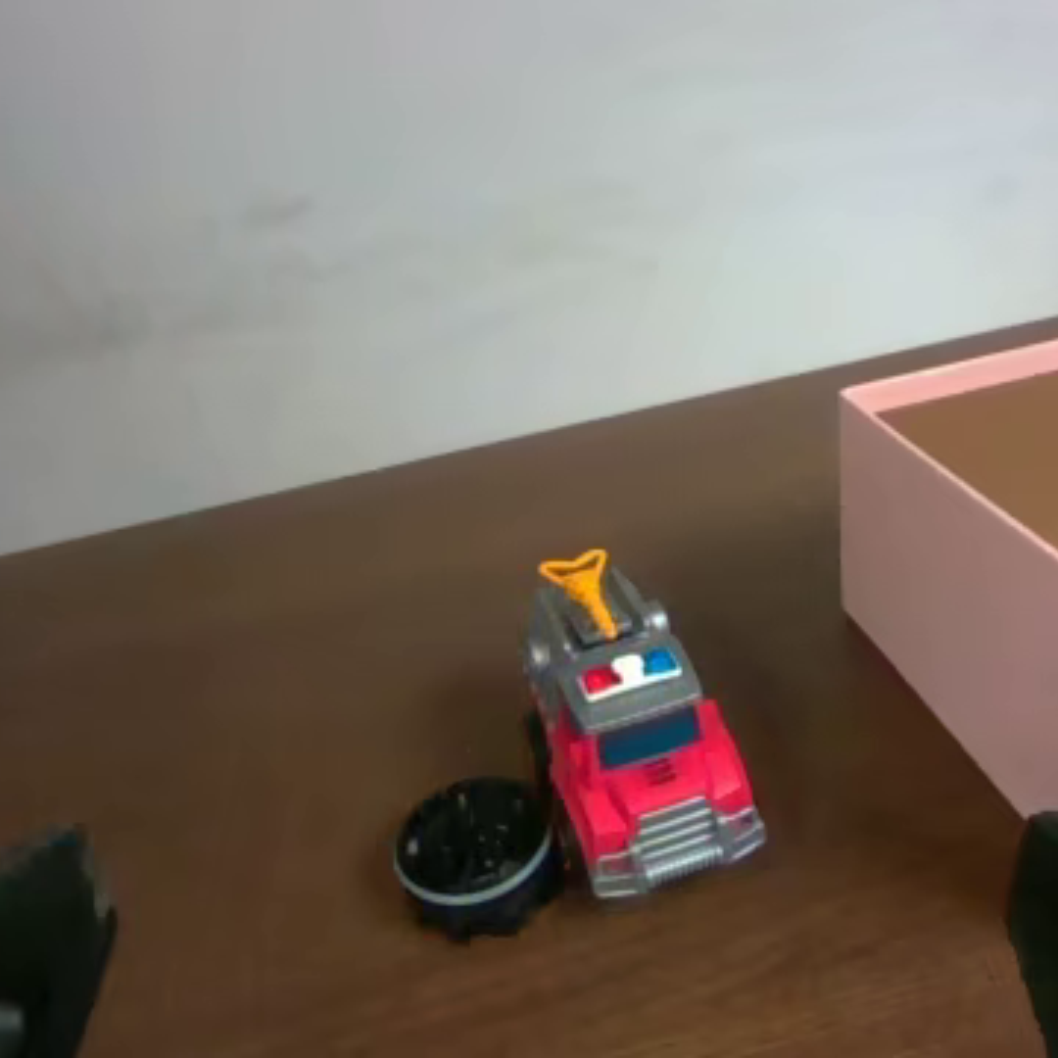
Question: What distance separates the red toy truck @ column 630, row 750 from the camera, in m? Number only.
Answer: 0.286

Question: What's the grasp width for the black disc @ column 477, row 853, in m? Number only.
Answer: 0.052

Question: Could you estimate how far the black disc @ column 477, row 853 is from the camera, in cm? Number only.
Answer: 30.3

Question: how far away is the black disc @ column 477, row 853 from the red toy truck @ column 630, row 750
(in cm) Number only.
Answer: 6.2

